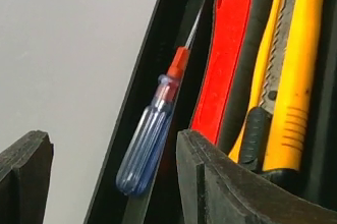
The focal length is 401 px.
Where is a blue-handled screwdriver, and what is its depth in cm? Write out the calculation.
Pixel: (148, 137)
Endpoints: (127, 195), (199, 14)
Size in pixels = √((199 − 127)² + (195 − 14)²) = 195 px
True size ≈ 12.7 cm
Depth = focal length × true size / size in pixels = 401 × 12.7 / 195 = 26.1 cm
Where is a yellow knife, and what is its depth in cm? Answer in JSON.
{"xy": [290, 67], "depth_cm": 18.3}
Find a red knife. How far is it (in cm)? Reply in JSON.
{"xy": [234, 56], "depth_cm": 21.4}
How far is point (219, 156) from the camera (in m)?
0.113
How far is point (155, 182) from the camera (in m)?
0.225
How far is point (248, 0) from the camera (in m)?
0.221
